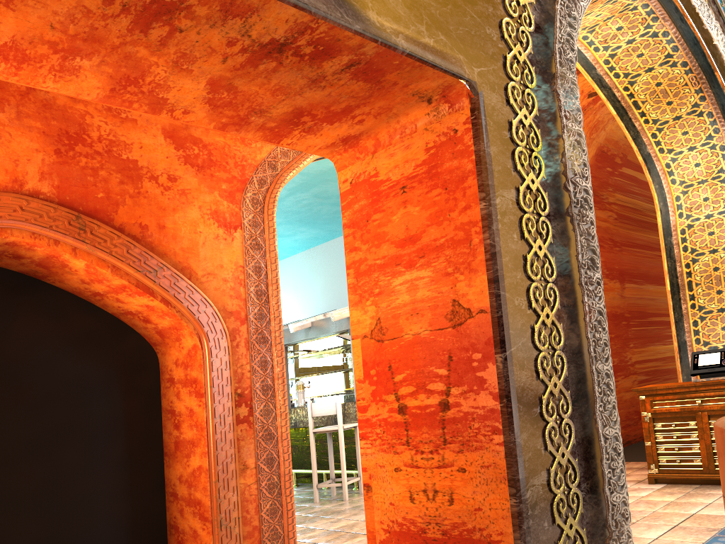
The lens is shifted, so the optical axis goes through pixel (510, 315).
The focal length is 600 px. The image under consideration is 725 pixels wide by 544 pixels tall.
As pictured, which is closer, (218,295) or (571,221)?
(571,221)

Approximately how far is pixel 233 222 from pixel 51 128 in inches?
53.9

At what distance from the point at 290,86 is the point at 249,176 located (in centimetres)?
302

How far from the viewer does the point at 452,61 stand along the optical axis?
2721 mm

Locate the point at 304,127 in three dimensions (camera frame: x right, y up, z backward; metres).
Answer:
(-1.05, 0.96, -3.07)

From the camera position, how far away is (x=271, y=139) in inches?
124

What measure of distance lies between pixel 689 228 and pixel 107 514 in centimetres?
609

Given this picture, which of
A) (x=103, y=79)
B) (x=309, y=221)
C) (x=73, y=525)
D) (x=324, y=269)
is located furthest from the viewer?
(x=324, y=269)

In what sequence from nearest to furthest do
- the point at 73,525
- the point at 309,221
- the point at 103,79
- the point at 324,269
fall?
the point at 103,79 < the point at 73,525 < the point at 309,221 < the point at 324,269

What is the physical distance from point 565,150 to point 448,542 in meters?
2.06

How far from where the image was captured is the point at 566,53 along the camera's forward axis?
331 cm

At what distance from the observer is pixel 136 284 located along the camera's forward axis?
4526 millimetres

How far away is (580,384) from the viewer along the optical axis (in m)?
3.15

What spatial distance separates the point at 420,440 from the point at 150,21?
6.84ft

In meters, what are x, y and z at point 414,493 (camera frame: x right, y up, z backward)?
(-0.46, -0.91, -3.07)

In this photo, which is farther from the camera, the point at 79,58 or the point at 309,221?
the point at 309,221

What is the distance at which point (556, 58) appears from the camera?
3.25 m

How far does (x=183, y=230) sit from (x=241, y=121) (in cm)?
234

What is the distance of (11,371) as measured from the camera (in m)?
4.53

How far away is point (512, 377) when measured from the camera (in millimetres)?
2735

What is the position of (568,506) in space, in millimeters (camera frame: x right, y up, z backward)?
(311, -926, -2917)

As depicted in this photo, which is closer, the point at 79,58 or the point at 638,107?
the point at 79,58

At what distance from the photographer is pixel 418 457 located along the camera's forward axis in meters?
3.06
